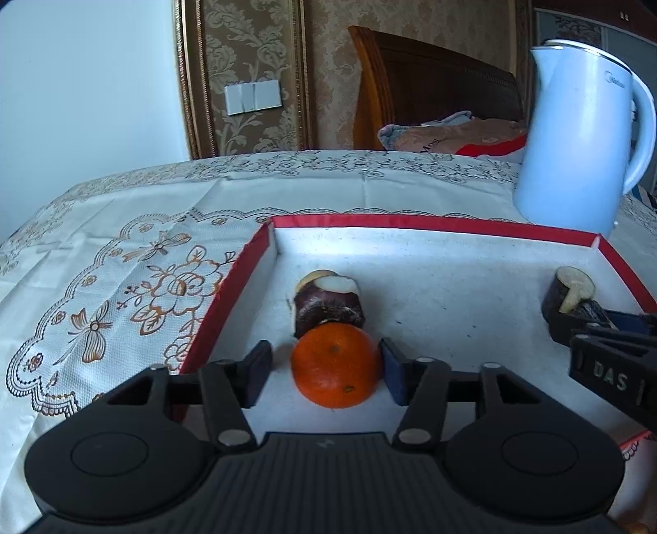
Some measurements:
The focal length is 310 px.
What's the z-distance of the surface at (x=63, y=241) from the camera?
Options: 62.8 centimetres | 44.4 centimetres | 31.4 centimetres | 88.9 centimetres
31.4 centimetres
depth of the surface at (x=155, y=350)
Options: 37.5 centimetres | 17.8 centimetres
17.8 centimetres
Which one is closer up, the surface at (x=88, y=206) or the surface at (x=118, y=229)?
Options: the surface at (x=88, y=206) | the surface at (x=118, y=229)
the surface at (x=118, y=229)
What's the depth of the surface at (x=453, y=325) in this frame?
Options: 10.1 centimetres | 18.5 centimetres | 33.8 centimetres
18.5 centimetres
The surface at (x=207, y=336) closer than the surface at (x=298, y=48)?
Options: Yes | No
Yes
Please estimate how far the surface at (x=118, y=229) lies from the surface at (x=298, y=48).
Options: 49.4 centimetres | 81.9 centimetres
81.9 centimetres
